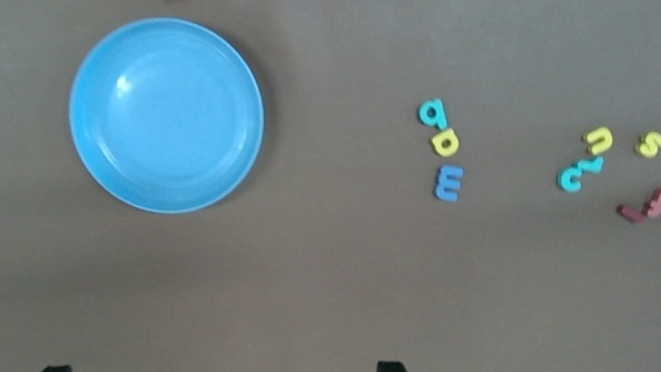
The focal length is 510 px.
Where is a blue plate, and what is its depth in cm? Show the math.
Position in the image: (166, 114)
Opposite edges: (166, 19), (166, 213)
Apparent span = 213 − 19 = 194 px
Real span ≈ 19.8 cm
Depth = focal length × real span ÷ apparent span = 510 × 19.8 ÷ 194 = 52.1 cm
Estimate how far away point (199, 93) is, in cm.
53.2
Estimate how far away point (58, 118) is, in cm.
54.6
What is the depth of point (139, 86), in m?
0.532
